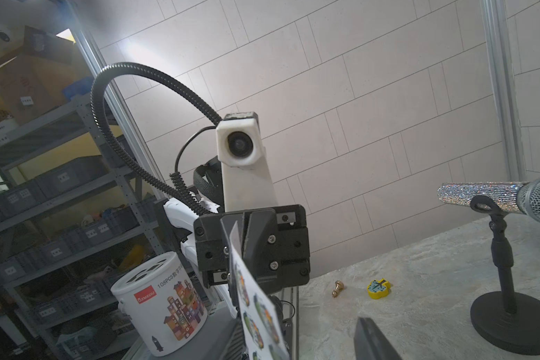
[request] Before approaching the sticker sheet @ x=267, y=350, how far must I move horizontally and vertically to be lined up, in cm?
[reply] Left by 1.2 cm, down by 0.1 cm
